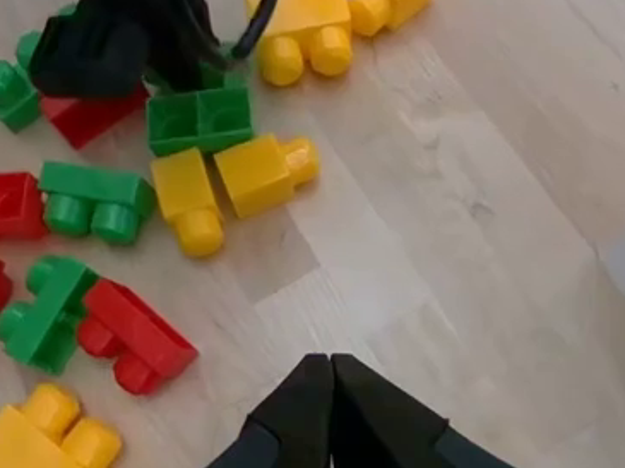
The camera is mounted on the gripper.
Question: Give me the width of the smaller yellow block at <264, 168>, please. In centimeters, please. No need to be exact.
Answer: 6 cm.

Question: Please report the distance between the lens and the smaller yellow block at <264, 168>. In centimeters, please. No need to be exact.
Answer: 32 cm.

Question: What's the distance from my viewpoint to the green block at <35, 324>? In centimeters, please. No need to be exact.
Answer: 30 cm.

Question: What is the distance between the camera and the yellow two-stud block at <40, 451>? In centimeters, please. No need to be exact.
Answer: 29 cm.

